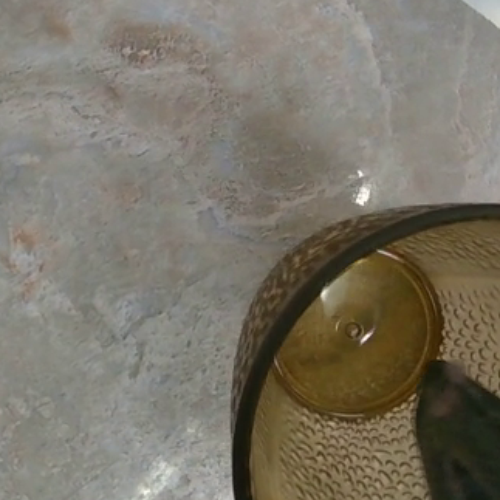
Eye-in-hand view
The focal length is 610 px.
Along the tool axis, the amber cup @ 367,336 sits beyond the tool tip by 5.8 centimeters.
Horizontally, the amber cup @ 367,336 is offset from the gripper to the right.
